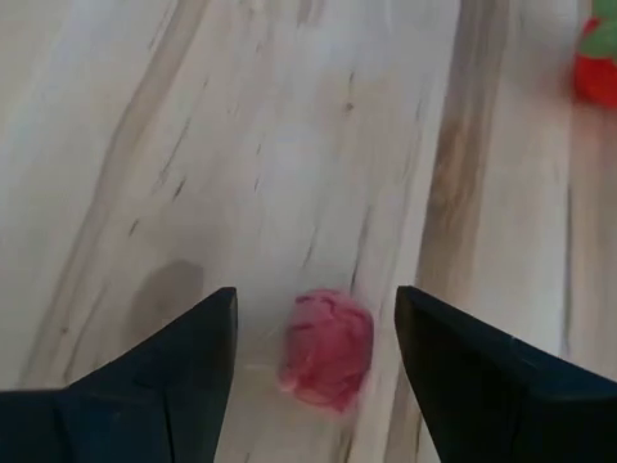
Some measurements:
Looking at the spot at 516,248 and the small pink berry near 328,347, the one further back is the spot at 516,248.
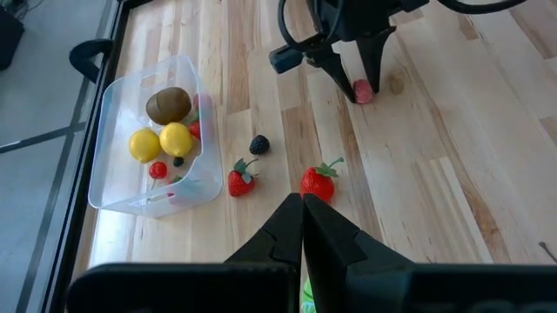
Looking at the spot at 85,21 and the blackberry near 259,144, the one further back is the spot at 85,21.
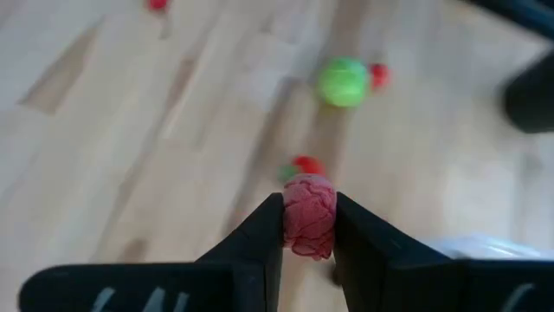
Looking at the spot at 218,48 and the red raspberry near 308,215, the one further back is the spot at 218,48.
